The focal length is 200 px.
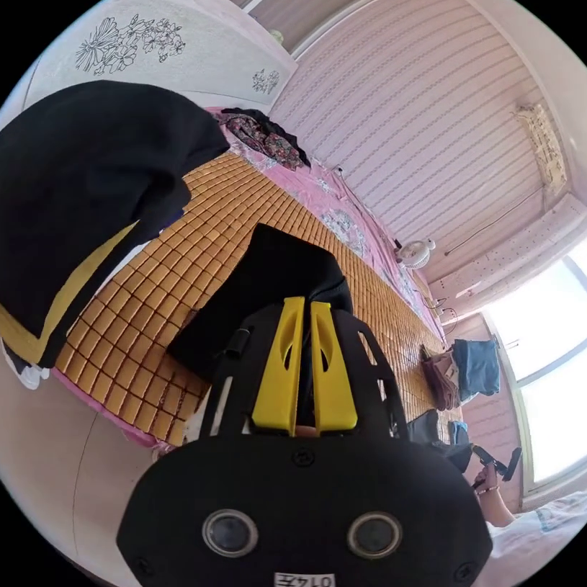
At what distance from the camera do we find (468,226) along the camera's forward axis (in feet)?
5.700

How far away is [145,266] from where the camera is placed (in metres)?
0.329

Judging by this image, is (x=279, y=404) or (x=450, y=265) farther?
(x=450, y=265)

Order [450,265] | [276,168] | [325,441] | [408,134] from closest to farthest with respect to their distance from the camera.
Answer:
1. [325,441]
2. [276,168]
3. [408,134]
4. [450,265]

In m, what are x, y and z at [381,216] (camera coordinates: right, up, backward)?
(0.958, 0.859, -2.011)

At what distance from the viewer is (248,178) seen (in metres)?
0.716

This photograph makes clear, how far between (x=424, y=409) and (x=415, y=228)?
199.6 centimetres

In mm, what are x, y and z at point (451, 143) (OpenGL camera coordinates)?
(1484, 1477, -1247)

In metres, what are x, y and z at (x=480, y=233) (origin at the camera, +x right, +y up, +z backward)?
(2.238, 0.746, -1.718)

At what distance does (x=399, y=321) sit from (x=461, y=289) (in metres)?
1.855

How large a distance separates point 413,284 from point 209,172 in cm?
162.4

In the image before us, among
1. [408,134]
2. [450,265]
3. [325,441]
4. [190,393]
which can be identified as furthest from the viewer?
[450,265]

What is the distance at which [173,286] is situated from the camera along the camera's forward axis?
1.145 ft

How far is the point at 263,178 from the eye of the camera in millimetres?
792

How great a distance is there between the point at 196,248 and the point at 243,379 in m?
0.419

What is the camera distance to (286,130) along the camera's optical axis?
159.4 cm

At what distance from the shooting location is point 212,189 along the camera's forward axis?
1.811 feet

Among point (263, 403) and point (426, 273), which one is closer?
point (263, 403)

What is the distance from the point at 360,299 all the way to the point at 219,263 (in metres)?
0.564

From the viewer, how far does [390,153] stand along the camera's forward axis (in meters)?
1.536

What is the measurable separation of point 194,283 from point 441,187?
2369mm

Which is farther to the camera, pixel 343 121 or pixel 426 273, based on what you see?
pixel 426 273

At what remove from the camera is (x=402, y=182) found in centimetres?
169.6
